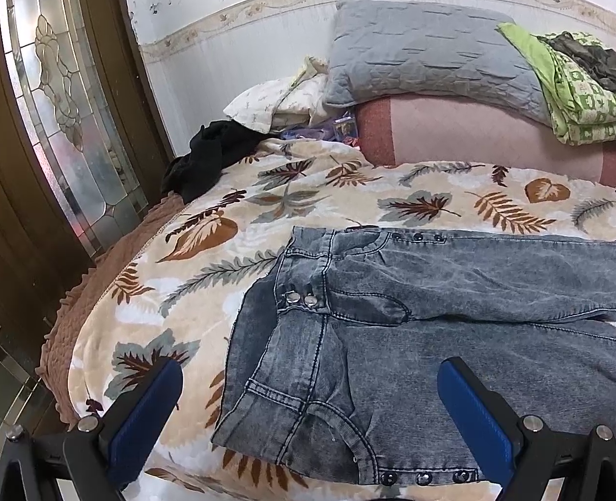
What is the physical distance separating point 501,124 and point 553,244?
0.388 m

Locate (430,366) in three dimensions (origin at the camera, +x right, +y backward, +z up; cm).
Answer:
(11.8, -25.6, -10.9)

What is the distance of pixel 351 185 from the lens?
647 millimetres

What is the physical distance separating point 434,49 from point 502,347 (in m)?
0.687

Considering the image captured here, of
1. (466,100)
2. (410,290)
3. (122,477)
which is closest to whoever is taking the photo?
(122,477)

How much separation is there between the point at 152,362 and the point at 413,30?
91.6 cm

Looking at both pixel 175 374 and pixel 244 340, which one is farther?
pixel 244 340

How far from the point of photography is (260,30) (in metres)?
0.873

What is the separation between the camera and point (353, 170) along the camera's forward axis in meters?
0.711

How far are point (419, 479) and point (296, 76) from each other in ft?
3.027

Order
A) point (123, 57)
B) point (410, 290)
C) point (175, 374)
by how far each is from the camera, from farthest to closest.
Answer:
point (123, 57), point (410, 290), point (175, 374)

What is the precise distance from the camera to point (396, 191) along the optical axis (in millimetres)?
598

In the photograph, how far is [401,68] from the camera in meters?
0.614

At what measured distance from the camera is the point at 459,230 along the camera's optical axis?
1.432 ft

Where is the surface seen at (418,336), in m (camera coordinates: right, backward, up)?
(0.116, -0.292, -0.089)

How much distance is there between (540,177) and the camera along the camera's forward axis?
0.563 metres

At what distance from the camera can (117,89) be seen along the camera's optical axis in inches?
34.90

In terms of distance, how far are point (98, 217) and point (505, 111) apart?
1.314 m

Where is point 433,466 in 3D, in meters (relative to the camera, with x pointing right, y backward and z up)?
(0.105, -0.186, -0.176)

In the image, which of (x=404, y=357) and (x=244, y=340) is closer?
(x=404, y=357)

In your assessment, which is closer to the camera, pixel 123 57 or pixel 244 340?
pixel 244 340

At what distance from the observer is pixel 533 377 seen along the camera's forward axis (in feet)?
0.710

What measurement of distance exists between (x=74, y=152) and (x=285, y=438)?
3.583ft
